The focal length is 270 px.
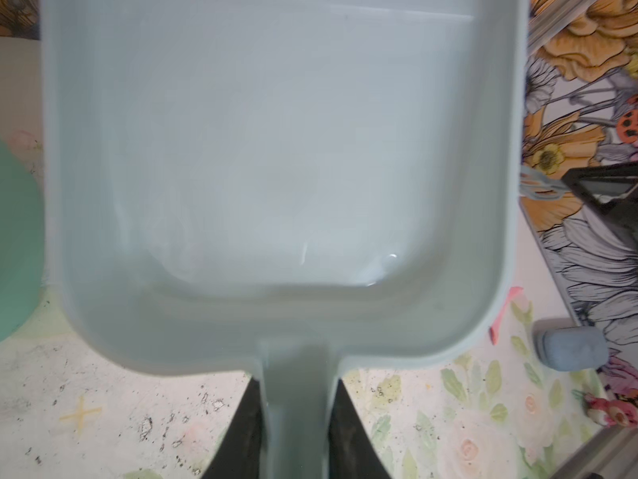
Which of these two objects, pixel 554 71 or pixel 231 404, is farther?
pixel 554 71

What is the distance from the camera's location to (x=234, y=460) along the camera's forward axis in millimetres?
63

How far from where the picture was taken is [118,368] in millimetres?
261

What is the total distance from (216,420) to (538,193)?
0.790m

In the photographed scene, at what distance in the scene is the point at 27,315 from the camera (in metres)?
0.235

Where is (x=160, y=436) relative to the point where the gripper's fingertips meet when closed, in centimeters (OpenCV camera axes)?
(-15.0, 13.6, 16.6)

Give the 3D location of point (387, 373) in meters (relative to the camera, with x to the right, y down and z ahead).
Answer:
(0.092, 0.171, 0.385)

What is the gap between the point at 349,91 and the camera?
0.078 metres

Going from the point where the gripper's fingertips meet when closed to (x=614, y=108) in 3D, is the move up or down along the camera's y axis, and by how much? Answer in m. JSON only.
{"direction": "up", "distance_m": 0.280}

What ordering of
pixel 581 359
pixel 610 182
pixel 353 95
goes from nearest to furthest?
pixel 353 95, pixel 610 182, pixel 581 359

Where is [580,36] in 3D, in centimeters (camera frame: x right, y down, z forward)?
(51.3, -37.5, 56.9)

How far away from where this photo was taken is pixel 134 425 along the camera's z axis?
10.03 inches

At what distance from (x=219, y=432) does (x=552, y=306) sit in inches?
24.78

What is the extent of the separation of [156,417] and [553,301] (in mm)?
698

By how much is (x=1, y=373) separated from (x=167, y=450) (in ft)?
0.543

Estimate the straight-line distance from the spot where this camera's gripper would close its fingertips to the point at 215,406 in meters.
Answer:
0.250

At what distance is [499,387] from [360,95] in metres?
0.530

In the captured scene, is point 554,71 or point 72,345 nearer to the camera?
point 72,345

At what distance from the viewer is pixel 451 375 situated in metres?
0.427

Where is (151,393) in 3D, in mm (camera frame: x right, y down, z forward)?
(-174, 148, 267)

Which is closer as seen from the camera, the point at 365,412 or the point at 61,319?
the point at 61,319

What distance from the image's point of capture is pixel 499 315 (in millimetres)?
504

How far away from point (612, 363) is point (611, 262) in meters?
0.185

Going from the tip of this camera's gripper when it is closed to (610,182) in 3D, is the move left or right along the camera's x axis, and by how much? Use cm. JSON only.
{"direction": "right", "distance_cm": 29.7}

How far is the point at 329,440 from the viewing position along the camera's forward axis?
2.98 inches

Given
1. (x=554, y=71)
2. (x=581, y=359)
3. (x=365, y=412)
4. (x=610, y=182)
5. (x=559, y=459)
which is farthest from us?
(x=554, y=71)

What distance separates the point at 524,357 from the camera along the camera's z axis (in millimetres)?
499
